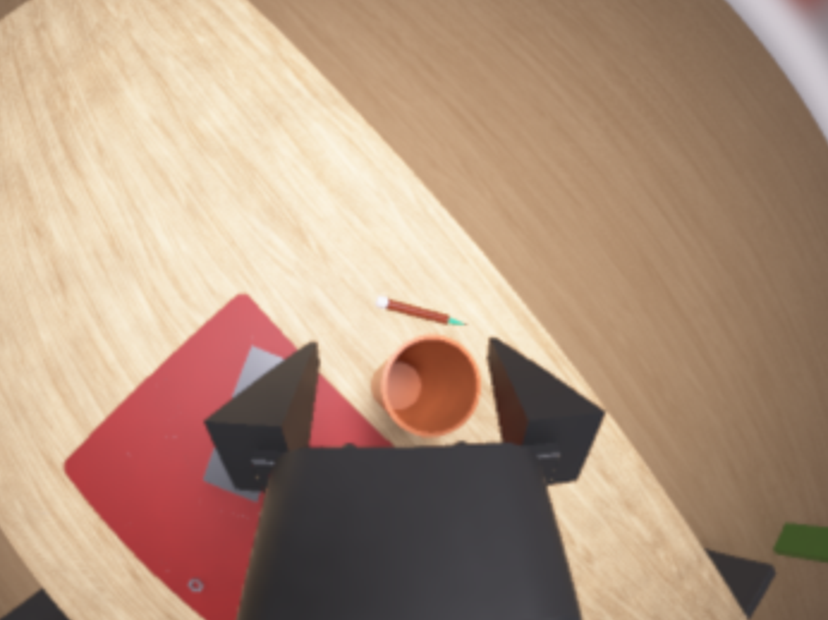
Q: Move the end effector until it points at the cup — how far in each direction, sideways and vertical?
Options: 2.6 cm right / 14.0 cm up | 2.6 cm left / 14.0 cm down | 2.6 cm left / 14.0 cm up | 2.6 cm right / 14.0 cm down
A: 2.6 cm right / 14.0 cm down
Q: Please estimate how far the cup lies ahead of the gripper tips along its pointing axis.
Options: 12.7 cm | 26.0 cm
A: 12.7 cm
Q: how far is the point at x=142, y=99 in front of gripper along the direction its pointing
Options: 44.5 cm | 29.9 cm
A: 29.9 cm
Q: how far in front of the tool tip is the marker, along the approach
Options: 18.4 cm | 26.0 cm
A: 18.4 cm
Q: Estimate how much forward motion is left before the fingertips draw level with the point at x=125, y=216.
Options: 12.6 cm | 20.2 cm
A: 20.2 cm
